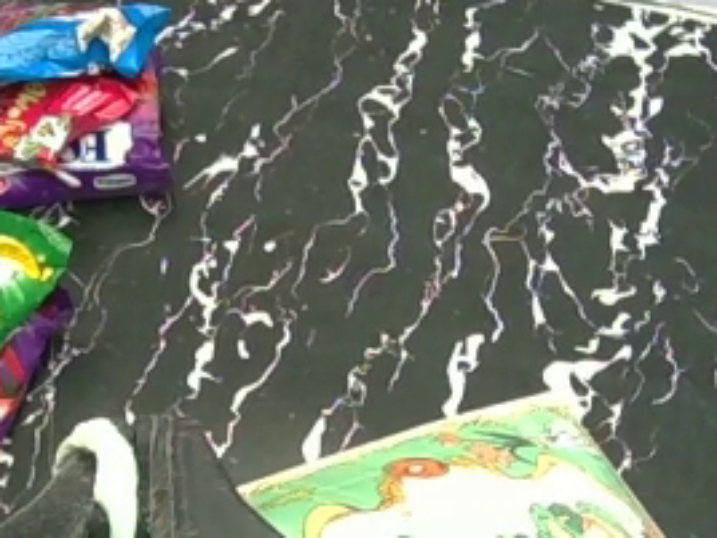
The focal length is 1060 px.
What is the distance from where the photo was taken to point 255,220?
589 mm

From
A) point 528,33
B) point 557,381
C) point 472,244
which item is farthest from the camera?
point 528,33

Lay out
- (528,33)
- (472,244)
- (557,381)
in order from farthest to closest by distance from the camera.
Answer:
(528,33) → (472,244) → (557,381)

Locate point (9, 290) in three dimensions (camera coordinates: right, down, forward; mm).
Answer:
(-168, 10, 491)

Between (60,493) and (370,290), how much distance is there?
46.2 cm

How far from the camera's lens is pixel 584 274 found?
22.85 inches

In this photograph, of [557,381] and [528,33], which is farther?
[528,33]

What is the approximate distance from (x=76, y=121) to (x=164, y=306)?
112mm

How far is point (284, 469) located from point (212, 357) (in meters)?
0.073

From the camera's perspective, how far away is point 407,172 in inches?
24.21

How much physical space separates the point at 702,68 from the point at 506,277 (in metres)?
0.204

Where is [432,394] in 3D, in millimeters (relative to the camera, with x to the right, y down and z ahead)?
(35, 63, 531)

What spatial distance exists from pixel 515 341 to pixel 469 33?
0.747 ft

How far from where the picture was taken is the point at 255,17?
2.255ft

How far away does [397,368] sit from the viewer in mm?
539

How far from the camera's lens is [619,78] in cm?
66.7

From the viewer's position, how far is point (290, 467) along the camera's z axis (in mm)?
502

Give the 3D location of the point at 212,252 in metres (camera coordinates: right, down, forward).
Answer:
(-0.080, -0.009, 0.574)

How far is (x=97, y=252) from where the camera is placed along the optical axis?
57.0 cm

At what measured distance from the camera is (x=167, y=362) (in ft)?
1.745

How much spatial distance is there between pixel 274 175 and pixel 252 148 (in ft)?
0.081
